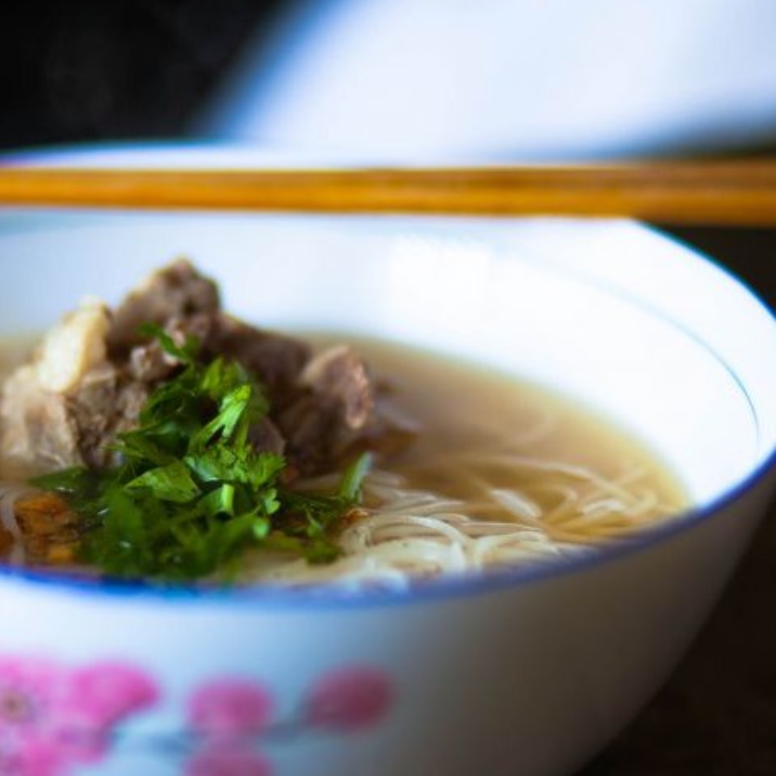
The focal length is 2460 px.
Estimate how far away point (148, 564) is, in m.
0.351
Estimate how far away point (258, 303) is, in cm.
47.9
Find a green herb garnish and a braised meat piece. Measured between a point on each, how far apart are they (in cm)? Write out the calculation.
Green herb garnish: pixel (198, 481), depth ≈ 37.3 cm
Braised meat piece: pixel (130, 366), depth ≈ 41.6 cm
Gap across the image ≈ 2.2 cm
Depth gap = 41.6 - 37.3 = 4.3 cm
Straight-line distance = √(gap across the image² + depth gap²) = √(2.2² + 4.3²) = 4.8 cm
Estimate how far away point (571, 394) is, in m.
0.445
